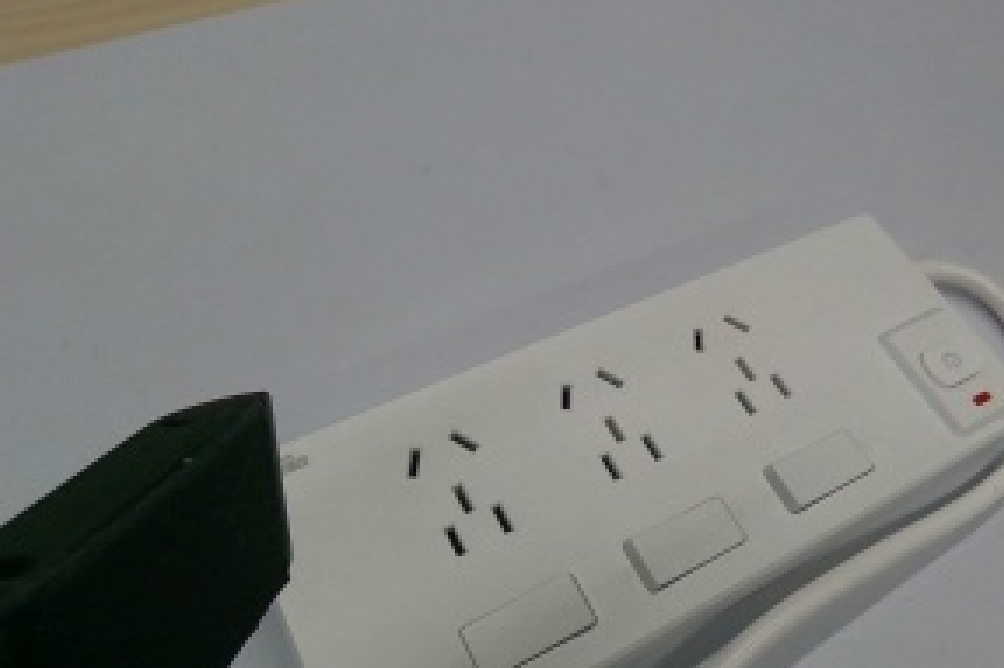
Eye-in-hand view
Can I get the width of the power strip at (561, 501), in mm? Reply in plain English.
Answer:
A gripper closing on the power strip at (561, 501) needs an opening of about 86 mm.
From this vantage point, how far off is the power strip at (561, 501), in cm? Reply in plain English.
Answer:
The camera sees the power strip at (561, 501) at a depth of 19.2 cm.
